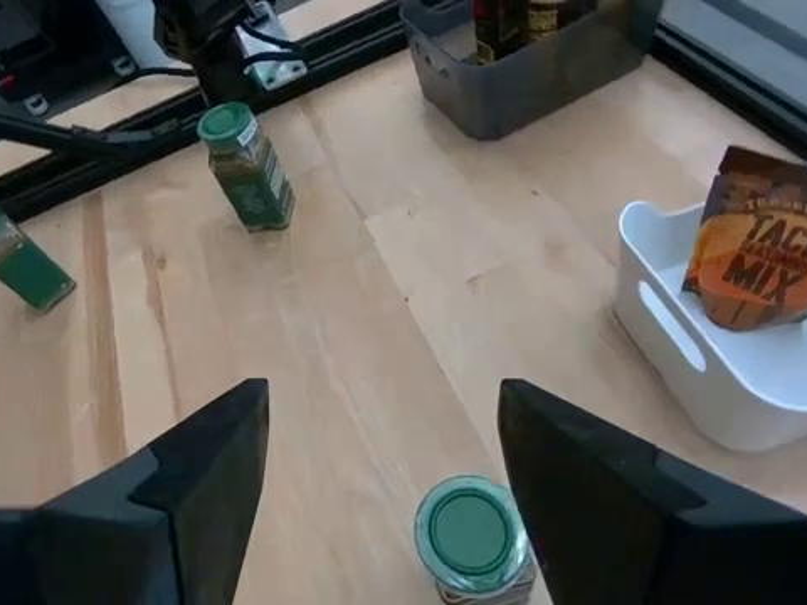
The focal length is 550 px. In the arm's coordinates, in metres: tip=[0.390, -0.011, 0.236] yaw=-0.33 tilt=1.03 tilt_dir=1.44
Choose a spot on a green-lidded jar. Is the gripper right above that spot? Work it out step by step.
Green-lidded jar: pixel (468, 530)
Spot straight below the gripper: (467, 545)
Offset right in the image ≈ 0.001 m
Offset up in the image ≈ 0.006 m
Image right, in the arm's axes = (cos(yaw), sin(yaw)) = (cos(-0.33), sin(-0.33)) = (0.946, -0.324)
Image up, in the arm's axes = (-sin(yaw), cos(yaw)) = (0.324, 0.946)
Move = offset right × image right + offset up × image up = 0.001 × (0.946, -0.324) + 0.006 × (0.324, 0.946) = (0.003, 0.005) m
New position = tip + move = (0.390, -0.011) + (0.003, 0.005) = (0.393, -0.006) m
Length of the move = √(0.003² + 0.005²) = 0.006 m
Lined up (within 0.02 m)? 0.006 < 0.02, so yes
